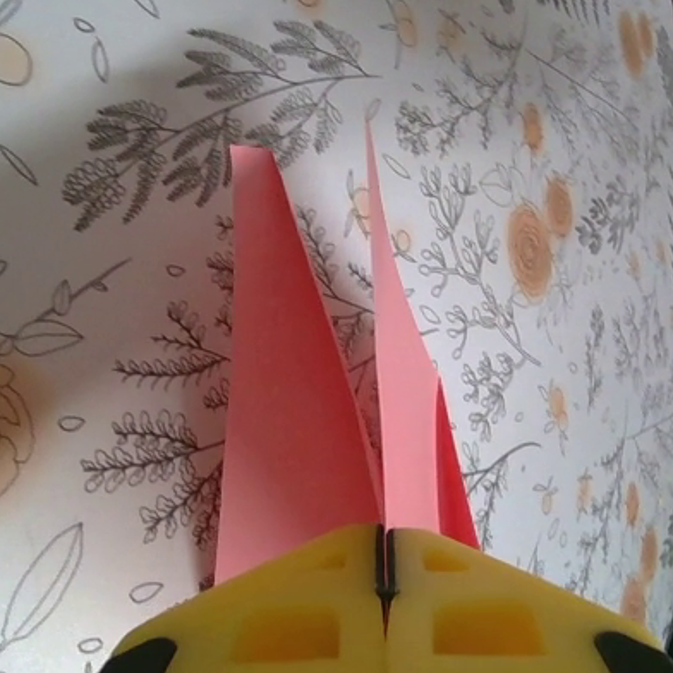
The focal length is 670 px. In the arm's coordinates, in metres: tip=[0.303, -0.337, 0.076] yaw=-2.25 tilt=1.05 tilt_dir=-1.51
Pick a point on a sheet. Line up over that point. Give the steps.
Sheet: pixel (43, 74)
Going straight down, the gripper lands at: (143, 529)
Error right in the picture ≈ -0.027 m
Error up in the picture ≈ 0.083 m
Picture right, in the arm's axes = (cos(yaw), sin(yaw)) = (cos(-2.25), sin(-2.25)) = (-0.628, -0.778)
Picture up, in the arm's axes = (-sin(yaw), cos(yaw)) = (0.778, -0.628)
Move = error right · picture right + error up · picture up = -0.027 · (-0.628, -0.778) + 0.083 · (0.778, -0.628) = (0.082, -0.031) m
New position = tip + move = (0.303, -0.337) + (0.082, -0.031) = (0.385, -0.368) m
Distance to move = √(0.082² + (-0.031)²) = 0.088 m
Lined up already (within 0.02 m)? 0.088 ≥ 0.02, so no
